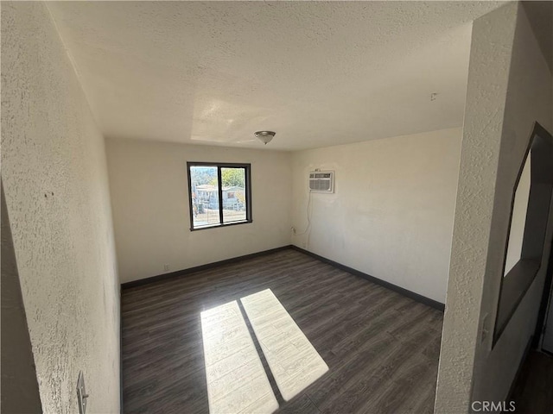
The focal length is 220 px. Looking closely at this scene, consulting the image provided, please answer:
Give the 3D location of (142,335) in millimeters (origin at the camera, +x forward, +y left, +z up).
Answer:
(2377, 1431, -1376)

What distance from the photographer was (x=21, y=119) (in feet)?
1.43

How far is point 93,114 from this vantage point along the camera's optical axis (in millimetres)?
1883

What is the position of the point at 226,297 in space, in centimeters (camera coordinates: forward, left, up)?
(312, 69, -127)

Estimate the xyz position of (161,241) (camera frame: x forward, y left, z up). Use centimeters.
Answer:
(355, 184, -56)

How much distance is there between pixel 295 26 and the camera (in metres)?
0.85

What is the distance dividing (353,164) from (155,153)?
3101mm

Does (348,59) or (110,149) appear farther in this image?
(110,149)

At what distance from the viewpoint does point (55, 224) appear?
0.60m

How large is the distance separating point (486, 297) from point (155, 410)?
221 cm

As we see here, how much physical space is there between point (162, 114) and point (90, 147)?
2.18 feet

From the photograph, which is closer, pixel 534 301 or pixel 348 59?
pixel 348 59

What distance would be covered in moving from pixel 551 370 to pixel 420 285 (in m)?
1.19

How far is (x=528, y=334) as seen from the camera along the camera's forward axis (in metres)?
2.00

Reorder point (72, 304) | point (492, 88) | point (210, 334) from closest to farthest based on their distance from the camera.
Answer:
point (72, 304) → point (492, 88) → point (210, 334)

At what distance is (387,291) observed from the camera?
3.27m

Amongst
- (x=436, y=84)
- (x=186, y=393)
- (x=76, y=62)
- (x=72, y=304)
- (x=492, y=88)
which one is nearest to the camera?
(x=72, y=304)

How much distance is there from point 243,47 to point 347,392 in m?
2.42

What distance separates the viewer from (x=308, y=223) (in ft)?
15.2

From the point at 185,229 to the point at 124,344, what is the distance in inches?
71.3

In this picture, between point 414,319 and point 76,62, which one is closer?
point 76,62

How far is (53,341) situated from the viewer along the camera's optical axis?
0.47m

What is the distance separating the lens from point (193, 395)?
1754mm
